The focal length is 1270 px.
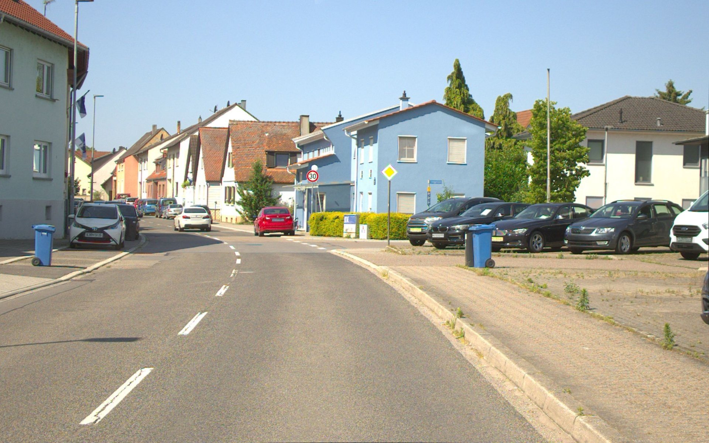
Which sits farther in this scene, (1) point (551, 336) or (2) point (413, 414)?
(1) point (551, 336)

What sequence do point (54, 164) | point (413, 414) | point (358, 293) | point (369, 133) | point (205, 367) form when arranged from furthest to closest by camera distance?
point (369, 133)
point (54, 164)
point (358, 293)
point (205, 367)
point (413, 414)

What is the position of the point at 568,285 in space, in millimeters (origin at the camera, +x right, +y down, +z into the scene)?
(3423, 1079, 19978)

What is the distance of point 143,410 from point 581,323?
22.3 feet

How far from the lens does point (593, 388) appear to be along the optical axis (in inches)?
376

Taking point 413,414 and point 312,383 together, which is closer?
point 413,414

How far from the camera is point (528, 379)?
10625mm

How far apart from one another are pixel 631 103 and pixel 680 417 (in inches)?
2385

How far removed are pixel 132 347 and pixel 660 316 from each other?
20.5 feet

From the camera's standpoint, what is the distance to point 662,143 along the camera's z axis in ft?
212

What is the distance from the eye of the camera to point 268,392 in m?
10.1

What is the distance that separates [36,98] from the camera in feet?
141

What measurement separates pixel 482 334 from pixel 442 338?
52 centimetres

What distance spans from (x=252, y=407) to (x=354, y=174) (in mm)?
63107

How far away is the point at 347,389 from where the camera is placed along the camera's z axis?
10.3m

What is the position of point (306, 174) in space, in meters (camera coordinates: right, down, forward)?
(-2.76, -2.57, 76.58)

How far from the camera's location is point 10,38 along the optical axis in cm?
4042

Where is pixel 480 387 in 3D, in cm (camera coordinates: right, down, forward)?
(106, 139, 1040)

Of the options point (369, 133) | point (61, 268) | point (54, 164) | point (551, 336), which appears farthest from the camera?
point (369, 133)

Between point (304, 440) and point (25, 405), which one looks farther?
point (25, 405)

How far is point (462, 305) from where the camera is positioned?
1695 centimetres

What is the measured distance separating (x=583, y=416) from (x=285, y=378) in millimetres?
3234

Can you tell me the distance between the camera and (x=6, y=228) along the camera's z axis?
40.5 m
